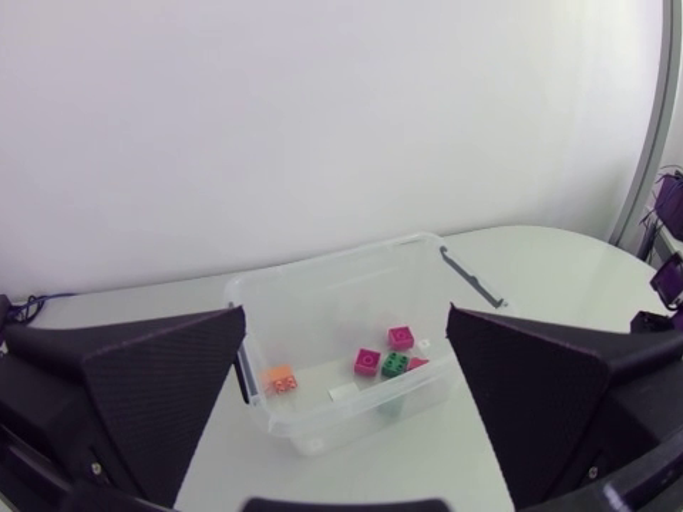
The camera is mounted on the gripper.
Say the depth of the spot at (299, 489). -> Maybe 30.9 cm.
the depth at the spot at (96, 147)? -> Estimated at 40.9 cm.
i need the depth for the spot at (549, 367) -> Depth: 5.4 cm.
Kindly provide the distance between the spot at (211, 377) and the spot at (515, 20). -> roughly 78.6 cm
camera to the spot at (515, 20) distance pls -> That's 48.1 cm.
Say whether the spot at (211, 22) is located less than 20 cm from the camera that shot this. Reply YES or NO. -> NO.
